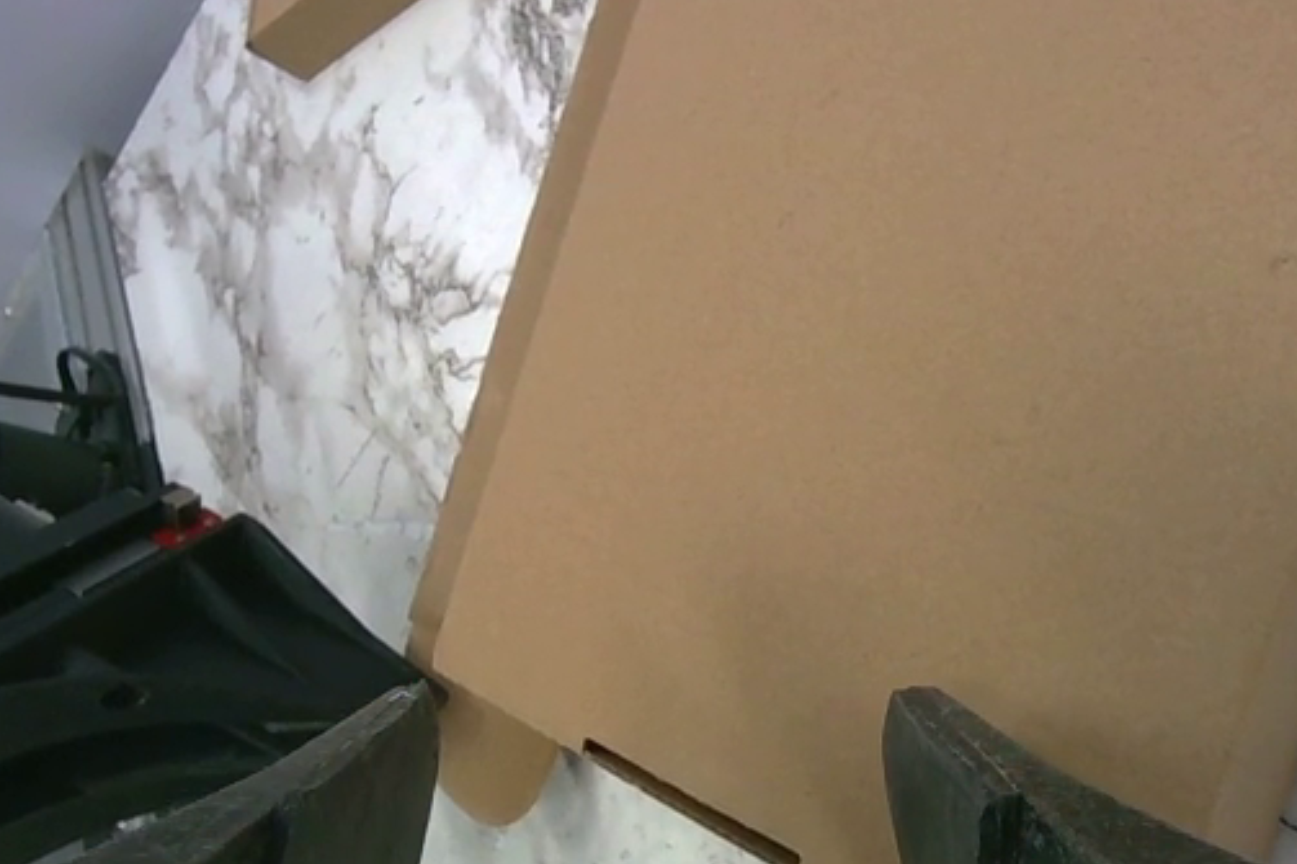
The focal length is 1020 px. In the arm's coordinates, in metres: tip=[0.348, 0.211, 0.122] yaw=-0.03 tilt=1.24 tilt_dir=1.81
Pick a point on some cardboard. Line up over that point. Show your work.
Cardboard: pixel (321, 6)
Spot straight below the gripper: (817, 730)
Offset right in the image ≈ -0.263 m
Offset up in the image ≈ 0.348 m
Image right, in the arm's axes = (cos(yaw), sin(yaw)) = (cos(-0.03), sin(-0.03)) = (1.000, -0.030)
Image up, in the arm's axes = (-sin(yaw), cos(yaw)) = (0.030, 1.000)
Move = offset right × image right + offset up × image up = -0.263 × (1.000, -0.030) + 0.348 × (0.030, 1.000) = (-0.253, 0.356) m
Target = tip + move = (0.348, 0.211) + (-0.253, 0.356) = (0.095, 0.567) m
Distance to move = √((-0.253)² + 0.356²) = 0.437 m
Already lined up (within 0.02 m)? 0.437 ≥ 0.02, so no
